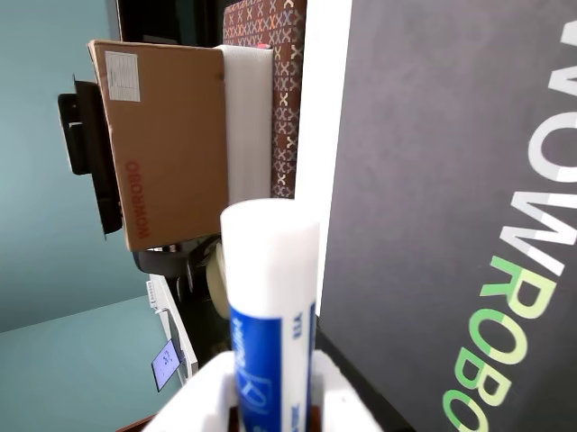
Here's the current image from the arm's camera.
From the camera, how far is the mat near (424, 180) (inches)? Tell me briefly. 10.2in, roughly.
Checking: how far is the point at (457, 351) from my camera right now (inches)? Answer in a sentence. I'd say 10.2in.
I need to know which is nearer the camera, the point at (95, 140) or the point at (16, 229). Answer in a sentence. That's the point at (95, 140).
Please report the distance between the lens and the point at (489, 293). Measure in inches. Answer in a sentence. It's roughly 9.0in from the lens.
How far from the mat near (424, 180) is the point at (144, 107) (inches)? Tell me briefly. About 20.0in apart.
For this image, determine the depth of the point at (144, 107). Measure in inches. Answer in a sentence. I'd estimate 22.2in.
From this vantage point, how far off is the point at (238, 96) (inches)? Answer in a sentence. The depth is 25.6in.
